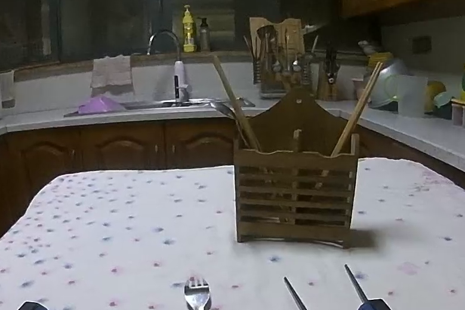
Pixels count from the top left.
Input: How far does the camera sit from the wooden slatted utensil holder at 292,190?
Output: 0.418 m
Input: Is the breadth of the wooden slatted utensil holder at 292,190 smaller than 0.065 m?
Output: No
